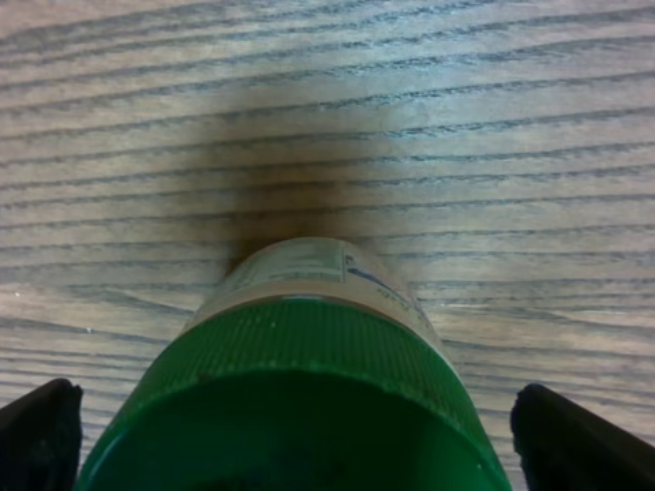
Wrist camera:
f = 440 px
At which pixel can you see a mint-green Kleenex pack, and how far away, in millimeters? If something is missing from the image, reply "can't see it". can't see it
Point to the table, then give the depth in millimeters. If something is missing from the image, reply "can't see it". (531, 150), 131 millimetres
